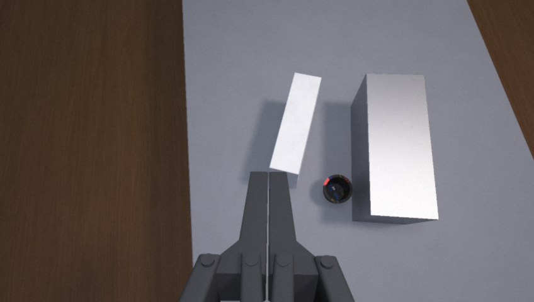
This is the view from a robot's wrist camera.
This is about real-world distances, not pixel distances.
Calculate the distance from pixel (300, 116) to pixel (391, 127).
5.2 inches.
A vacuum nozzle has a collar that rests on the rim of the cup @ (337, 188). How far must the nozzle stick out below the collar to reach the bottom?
1.3 inches.
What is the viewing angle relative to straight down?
18 degrees.
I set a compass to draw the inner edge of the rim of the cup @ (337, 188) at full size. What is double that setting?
1.5 inches.
